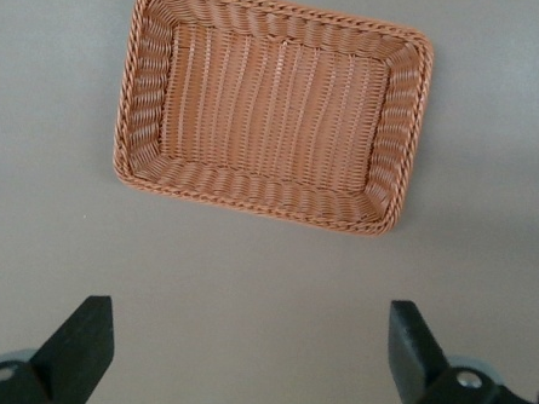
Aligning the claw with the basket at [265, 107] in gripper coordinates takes 0.4 inches left and 3.0 inches up.
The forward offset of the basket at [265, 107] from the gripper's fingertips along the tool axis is 17.4 inches.
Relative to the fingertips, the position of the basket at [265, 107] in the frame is higher.
